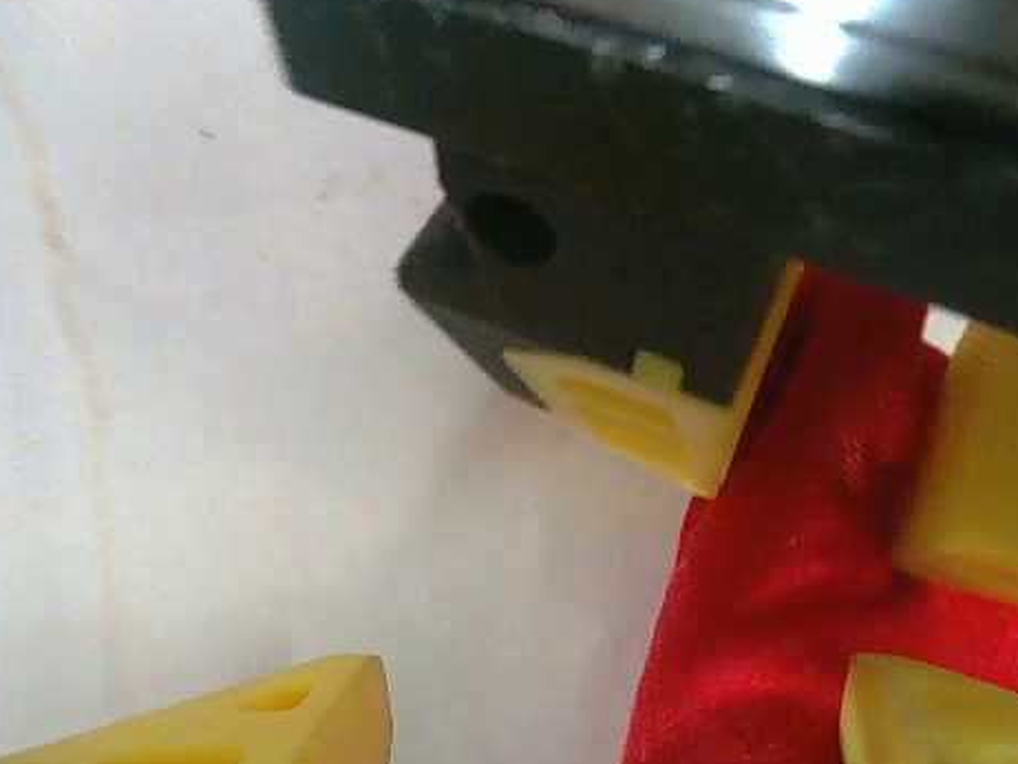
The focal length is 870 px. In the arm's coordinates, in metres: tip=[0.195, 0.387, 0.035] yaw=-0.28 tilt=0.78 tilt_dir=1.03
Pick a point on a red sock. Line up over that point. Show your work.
Red sock: at (787, 745)
Going straight down, the gripper lands at: (577, 691)
Offset right in the image ≈ 0.021 m
Offset up in the image ≈ -0.005 m
Image right, in the arm's axes = (cos(yaw), sin(yaw)) = (cos(-0.28), sin(-0.28)) = (0.961, -0.276)
Image up, in the arm's axes = (-sin(yaw), cos(yaw)) = (0.276, 0.961)
Move = offset right × image right + offset up × image up = 0.021 × (0.961, -0.276) + (-0.005) × (0.276, 0.961) = (0.019, -0.011) m
Goal = tip + move = (0.195, 0.387) + (0.019, -0.011) = (0.214, 0.376) m
Length of the move = √(0.019² + (-0.011)²) = 0.022 m
Lined up before the move (within 0.02 m)? 0.022 ≥ 0.02, so no
